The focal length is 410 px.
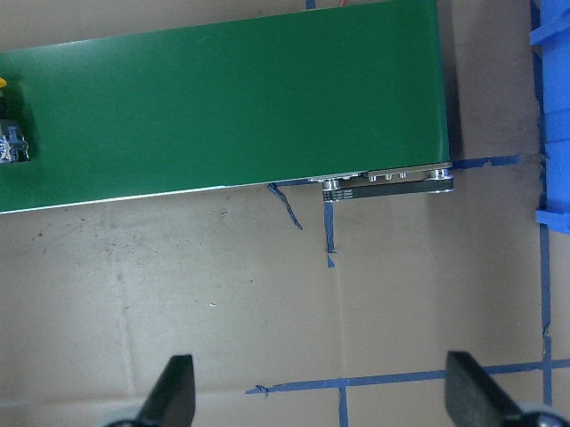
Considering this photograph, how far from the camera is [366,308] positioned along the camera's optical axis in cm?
47.3

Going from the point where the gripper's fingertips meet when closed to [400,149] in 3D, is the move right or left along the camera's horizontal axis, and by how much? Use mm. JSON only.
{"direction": "right", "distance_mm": 93}

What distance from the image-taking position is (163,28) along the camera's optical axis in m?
0.446

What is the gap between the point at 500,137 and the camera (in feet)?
1.479

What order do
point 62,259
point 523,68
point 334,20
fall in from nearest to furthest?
1. point 334,20
2. point 523,68
3. point 62,259

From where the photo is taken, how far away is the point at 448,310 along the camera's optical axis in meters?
0.472

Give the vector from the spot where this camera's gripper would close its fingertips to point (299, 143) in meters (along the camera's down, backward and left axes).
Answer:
(-0.123, -0.226, 0.000)

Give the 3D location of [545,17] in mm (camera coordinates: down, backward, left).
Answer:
(-203, -424, -267)

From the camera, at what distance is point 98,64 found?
383 millimetres

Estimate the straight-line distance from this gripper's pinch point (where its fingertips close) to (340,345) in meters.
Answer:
0.336

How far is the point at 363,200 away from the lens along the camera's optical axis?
46.1 centimetres

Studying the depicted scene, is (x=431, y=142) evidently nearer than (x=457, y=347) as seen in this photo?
Yes

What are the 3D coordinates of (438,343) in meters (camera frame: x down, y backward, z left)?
(0.150, -0.476, -0.174)

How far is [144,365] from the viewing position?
1.593ft

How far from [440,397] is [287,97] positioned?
381mm

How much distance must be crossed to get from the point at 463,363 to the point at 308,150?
10.90 inches

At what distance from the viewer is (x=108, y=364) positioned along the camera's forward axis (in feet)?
1.595

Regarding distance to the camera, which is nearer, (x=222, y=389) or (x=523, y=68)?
(x=523, y=68)

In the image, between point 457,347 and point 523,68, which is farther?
point 457,347

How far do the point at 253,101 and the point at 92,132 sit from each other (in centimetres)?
15.5

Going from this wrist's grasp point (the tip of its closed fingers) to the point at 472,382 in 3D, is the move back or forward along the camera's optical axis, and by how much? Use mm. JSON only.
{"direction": "back", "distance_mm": 36}

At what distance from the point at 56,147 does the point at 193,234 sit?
6.37 inches

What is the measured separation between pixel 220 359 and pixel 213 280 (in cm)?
9.5

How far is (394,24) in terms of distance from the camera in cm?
37.4

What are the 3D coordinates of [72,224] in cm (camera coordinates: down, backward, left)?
(1.3, -47.0, 24.3)

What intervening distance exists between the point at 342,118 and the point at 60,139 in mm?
266

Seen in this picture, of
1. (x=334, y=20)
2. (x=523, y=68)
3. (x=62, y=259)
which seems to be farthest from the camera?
(x=62, y=259)
